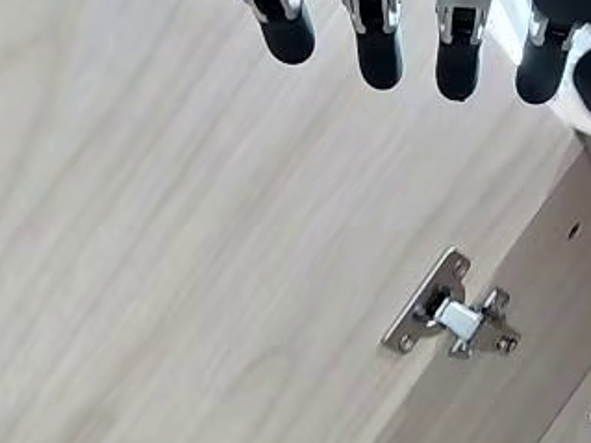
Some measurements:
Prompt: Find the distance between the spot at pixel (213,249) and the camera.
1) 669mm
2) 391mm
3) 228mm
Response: 3

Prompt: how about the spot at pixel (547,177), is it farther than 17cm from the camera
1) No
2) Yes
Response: 2

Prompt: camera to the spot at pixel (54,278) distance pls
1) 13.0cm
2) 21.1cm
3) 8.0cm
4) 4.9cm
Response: 2

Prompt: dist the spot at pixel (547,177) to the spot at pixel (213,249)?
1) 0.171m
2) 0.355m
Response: 1

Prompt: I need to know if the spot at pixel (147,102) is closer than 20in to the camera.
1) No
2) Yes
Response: 2

